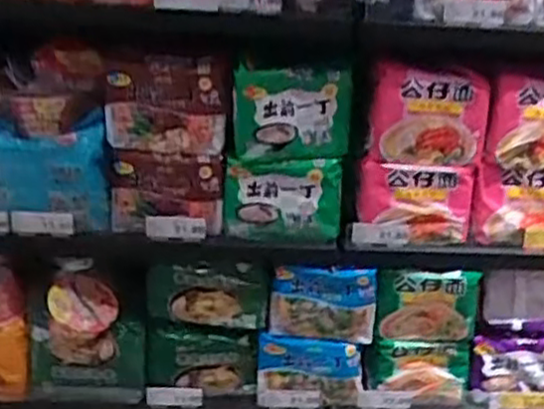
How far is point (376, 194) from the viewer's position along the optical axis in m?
1.15

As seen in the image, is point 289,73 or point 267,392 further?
point 267,392

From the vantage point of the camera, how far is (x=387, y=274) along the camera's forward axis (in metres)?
1.13

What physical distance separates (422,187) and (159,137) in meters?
0.40

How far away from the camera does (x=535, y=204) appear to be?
1.14 meters

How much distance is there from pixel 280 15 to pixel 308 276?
395 millimetres

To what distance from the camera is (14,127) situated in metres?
1.15

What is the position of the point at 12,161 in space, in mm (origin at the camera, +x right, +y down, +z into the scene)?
(-386, -63, 1123)

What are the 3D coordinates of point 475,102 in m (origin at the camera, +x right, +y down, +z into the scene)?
(0.295, -0.148, 1.064)

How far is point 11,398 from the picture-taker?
1221 mm

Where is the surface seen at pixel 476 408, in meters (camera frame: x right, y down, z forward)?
(0.348, 0.347, 1.236)

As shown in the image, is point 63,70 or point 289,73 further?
point 63,70

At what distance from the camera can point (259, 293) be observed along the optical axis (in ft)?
3.84

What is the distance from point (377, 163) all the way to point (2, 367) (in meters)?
0.67

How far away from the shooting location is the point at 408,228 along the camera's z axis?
3.699 ft

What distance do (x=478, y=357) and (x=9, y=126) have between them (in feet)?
2.74

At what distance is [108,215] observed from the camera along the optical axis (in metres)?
1.15

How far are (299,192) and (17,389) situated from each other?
1.848 ft

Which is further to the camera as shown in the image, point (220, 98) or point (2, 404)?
point (2, 404)

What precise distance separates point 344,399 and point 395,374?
0.10 metres

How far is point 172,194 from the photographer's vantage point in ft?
3.70
